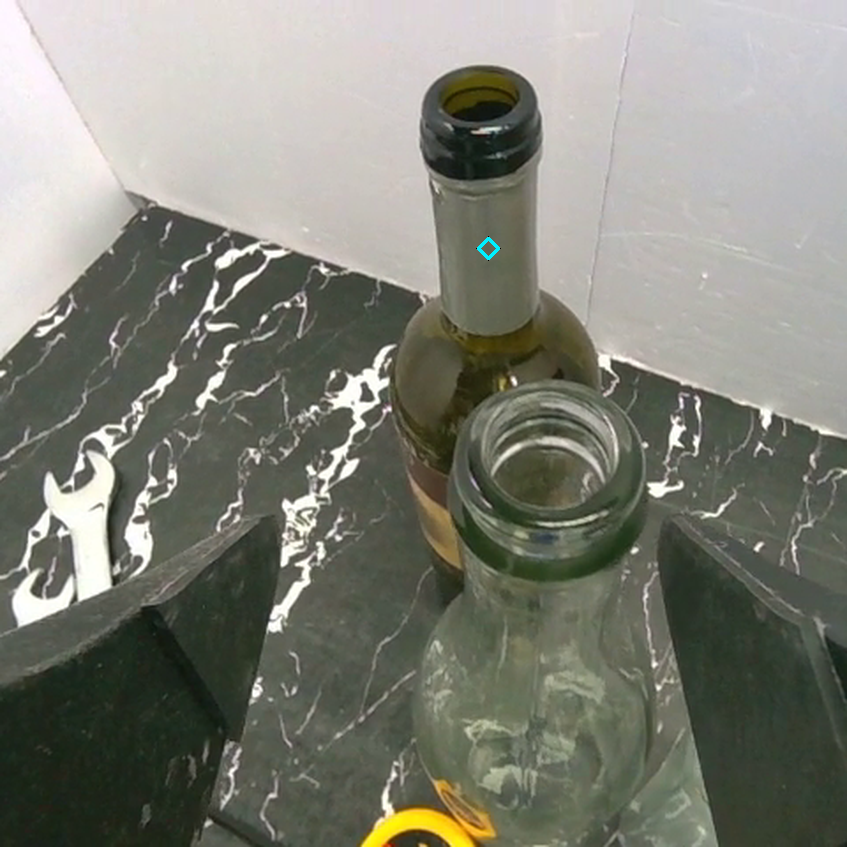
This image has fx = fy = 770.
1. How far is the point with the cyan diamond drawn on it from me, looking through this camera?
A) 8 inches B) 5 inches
A) 8 inches
